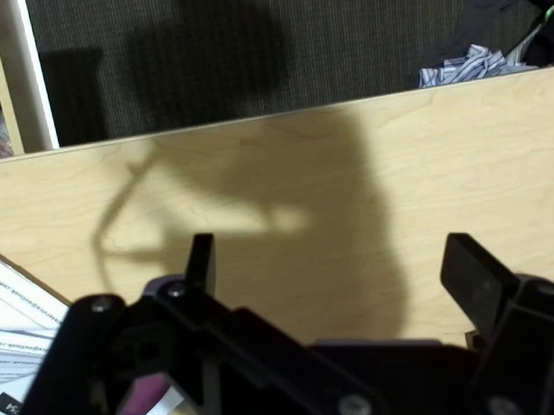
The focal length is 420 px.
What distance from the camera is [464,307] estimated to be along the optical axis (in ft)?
0.490

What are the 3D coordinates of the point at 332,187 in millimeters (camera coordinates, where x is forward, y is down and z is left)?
(402, -19, -51)

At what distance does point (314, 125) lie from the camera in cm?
38.4

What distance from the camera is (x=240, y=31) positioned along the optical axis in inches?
41.30

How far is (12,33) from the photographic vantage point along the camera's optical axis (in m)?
0.481

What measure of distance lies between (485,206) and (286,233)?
0.198m

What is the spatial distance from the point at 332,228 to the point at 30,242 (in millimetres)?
283

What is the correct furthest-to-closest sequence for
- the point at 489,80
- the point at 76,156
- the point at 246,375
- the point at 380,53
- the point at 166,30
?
the point at 380,53 → the point at 166,30 → the point at 489,80 → the point at 76,156 → the point at 246,375

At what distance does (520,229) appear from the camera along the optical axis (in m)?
0.443

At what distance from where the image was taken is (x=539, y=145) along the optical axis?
421 millimetres

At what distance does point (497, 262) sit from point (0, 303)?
1.292 ft

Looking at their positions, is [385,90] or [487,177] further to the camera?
[385,90]

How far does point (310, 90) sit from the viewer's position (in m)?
1.113

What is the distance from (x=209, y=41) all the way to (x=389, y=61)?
1.533 ft

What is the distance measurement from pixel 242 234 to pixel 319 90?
79.9cm

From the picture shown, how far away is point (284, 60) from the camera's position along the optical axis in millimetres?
1082

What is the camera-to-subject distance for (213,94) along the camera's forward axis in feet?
3.551

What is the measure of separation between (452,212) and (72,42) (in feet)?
3.163

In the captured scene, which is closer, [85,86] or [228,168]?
[228,168]

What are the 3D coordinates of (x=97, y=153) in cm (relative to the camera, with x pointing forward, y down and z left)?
(36.7, -4.8, 15.9)

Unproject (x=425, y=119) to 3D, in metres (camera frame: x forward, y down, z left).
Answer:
(0.397, -0.081, -0.135)

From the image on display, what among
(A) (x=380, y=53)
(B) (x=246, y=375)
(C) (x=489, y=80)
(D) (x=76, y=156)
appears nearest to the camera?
(B) (x=246, y=375)

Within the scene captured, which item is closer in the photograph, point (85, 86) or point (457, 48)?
point (85, 86)
